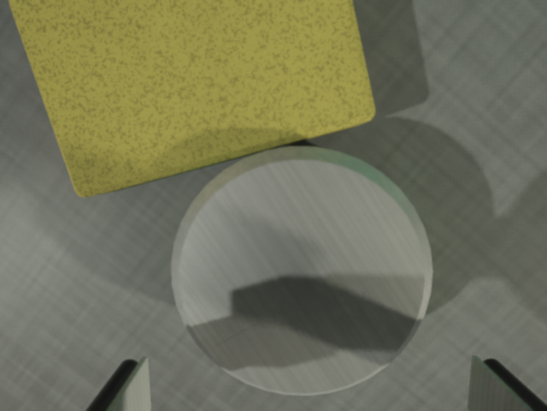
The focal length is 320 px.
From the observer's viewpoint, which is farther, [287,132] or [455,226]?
[455,226]

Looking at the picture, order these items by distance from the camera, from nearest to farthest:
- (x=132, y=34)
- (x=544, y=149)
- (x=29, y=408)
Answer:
(x=132, y=34) < (x=544, y=149) < (x=29, y=408)

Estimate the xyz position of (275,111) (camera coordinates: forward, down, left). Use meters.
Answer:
(0.104, -0.030, -0.001)

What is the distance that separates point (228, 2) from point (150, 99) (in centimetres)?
3.9

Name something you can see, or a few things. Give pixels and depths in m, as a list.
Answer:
- can [302,271]: 0.101 m
- sponge [190,80]: 0.104 m

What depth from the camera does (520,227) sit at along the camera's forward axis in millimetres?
131

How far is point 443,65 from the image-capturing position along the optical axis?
123mm

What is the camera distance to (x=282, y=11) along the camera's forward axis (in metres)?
0.100

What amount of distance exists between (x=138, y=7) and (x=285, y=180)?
0.071 metres

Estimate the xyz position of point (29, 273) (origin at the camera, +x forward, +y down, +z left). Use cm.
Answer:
(14.4, 3.0, 10.8)

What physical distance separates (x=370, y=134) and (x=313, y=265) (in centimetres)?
6.0

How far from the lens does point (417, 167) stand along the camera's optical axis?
12.9 cm

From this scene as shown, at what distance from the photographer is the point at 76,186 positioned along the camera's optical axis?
0.366ft

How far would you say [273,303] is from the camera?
0.103 m

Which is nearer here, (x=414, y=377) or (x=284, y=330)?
(x=284, y=330)

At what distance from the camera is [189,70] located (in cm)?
10.4

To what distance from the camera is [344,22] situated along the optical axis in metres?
0.099

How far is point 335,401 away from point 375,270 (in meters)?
0.083
